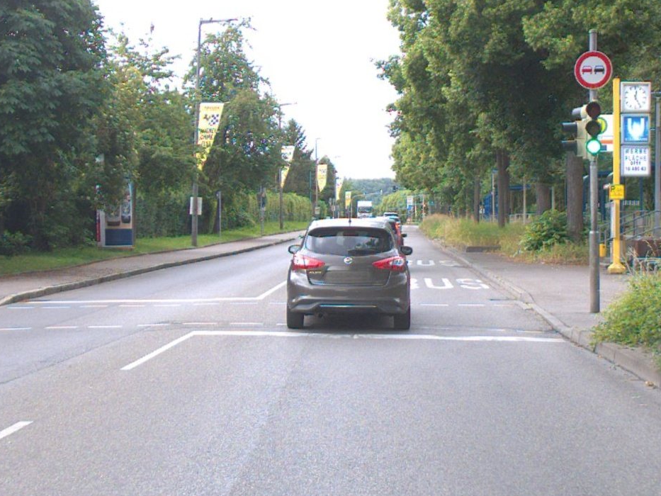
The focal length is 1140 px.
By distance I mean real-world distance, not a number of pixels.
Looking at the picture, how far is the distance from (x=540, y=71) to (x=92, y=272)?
626 inches

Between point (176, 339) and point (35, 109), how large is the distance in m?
15.9

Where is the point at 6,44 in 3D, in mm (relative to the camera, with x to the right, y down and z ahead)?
(-8213, -4922, 28994)

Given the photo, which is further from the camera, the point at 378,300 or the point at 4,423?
the point at 378,300

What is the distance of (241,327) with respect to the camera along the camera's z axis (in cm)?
1640

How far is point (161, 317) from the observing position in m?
18.5

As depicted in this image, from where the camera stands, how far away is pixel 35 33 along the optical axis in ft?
97.1

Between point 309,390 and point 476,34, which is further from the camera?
point 476,34

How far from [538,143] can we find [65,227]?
1668cm

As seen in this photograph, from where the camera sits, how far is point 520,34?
107ft

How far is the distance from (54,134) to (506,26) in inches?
509

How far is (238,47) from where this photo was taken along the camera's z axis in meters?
76.0

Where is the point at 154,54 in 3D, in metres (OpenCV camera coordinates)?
(-7.56, -7.90, 48.85)

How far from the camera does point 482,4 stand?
3280 centimetres

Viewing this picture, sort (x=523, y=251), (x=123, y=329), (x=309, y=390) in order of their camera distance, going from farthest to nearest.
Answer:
(x=523, y=251) → (x=123, y=329) → (x=309, y=390)

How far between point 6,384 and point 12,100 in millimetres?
18713

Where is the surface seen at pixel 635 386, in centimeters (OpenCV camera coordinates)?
(289, 125, 1082)

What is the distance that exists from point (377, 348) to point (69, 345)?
3.88 metres

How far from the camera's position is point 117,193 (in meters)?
40.8

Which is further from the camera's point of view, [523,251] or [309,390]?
[523,251]

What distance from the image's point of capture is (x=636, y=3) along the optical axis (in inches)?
1207

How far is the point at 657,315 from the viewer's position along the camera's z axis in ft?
41.3

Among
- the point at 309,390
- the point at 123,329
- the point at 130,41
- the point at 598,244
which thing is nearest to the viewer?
the point at 309,390
